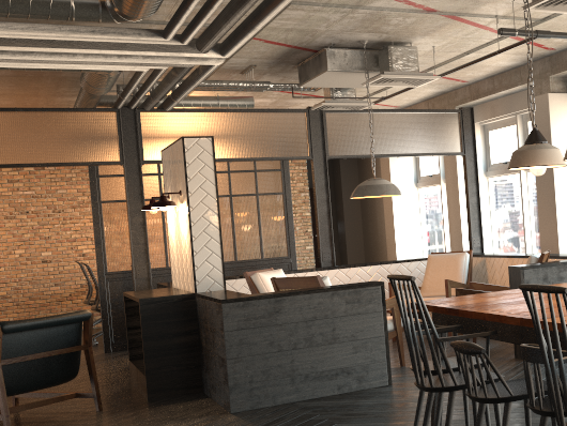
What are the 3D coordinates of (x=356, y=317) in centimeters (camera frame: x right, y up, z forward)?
(53, -81, 730)

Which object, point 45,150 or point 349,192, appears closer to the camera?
point 45,150

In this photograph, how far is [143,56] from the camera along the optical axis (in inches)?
320

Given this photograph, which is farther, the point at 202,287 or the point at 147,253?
the point at 147,253

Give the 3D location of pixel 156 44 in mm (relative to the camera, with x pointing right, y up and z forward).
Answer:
(-864, 1258, 7638)

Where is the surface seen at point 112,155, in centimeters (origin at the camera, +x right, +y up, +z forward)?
(-168, 61, 1116)

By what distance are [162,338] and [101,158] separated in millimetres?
3472

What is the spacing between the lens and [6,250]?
51.1ft

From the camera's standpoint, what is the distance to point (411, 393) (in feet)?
22.5

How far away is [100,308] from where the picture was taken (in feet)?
43.1

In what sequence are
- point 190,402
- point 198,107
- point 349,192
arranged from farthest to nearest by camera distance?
point 349,192, point 198,107, point 190,402

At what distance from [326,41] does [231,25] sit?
2.74 m

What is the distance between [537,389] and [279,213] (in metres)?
9.07

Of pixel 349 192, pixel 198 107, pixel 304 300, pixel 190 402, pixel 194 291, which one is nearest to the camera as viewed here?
pixel 304 300

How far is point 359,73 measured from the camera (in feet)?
32.1

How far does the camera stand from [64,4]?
22.2ft

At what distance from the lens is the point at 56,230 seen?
15.7 metres

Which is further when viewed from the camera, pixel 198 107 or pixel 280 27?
pixel 198 107

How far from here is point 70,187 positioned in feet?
51.7

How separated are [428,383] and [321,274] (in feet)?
20.5

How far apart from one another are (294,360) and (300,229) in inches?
367

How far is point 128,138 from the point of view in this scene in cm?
1119

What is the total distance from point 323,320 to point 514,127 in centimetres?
594
